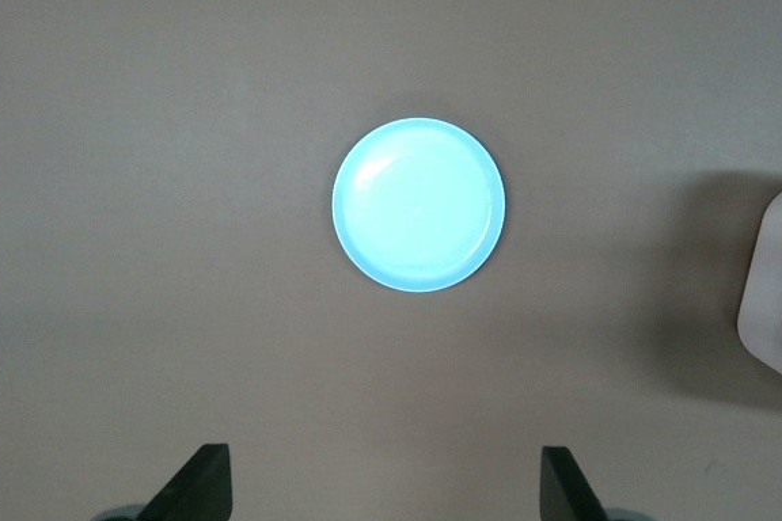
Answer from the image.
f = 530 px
shift to point the fingers at the light-blue plate at <418, 193> (cm): 1 right / 12 up
axial distance tip to the light-blue plate at <418, 193> (cm): 42
